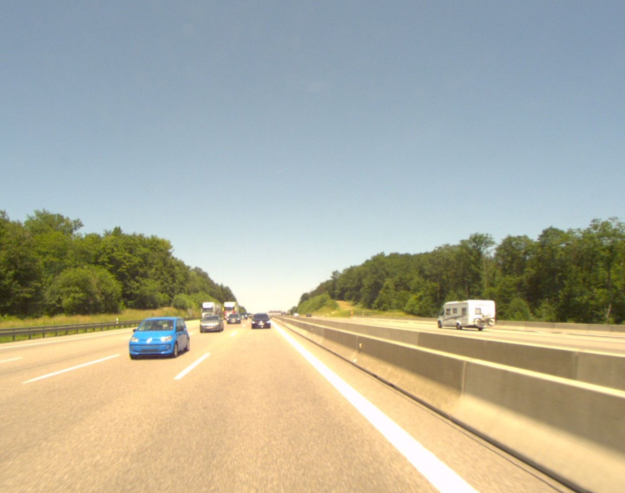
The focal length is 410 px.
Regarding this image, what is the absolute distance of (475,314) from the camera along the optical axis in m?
35.4

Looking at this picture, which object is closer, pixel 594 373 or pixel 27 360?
pixel 594 373

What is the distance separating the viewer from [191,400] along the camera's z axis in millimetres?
7147

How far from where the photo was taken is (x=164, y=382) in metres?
9.04

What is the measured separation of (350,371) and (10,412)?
25.2 ft

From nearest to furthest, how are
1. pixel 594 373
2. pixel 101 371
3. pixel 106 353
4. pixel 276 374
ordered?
pixel 594 373 → pixel 276 374 → pixel 101 371 → pixel 106 353

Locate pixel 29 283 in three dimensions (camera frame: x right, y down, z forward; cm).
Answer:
(-4138, 518, 5399)

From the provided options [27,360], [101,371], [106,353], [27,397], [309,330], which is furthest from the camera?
[309,330]

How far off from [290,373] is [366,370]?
6.58ft

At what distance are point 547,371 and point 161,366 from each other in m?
10.1

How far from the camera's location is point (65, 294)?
67.0 metres

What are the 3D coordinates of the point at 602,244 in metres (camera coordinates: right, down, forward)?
(44.69, 0.68, 72.20)

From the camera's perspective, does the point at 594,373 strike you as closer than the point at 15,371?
Yes

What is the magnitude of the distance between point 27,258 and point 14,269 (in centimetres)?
253

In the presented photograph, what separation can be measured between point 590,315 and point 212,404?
82677 mm

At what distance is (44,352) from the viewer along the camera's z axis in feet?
56.2

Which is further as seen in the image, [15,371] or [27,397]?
[15,371]

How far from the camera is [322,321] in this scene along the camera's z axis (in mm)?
30762

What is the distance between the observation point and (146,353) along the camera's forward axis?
1283 cm

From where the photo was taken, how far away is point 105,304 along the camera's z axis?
7368 centimetres

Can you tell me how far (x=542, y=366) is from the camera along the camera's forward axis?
6858mm

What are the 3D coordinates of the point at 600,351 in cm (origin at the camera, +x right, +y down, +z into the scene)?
(1143, 444, 1774)

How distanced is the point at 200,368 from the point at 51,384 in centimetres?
406
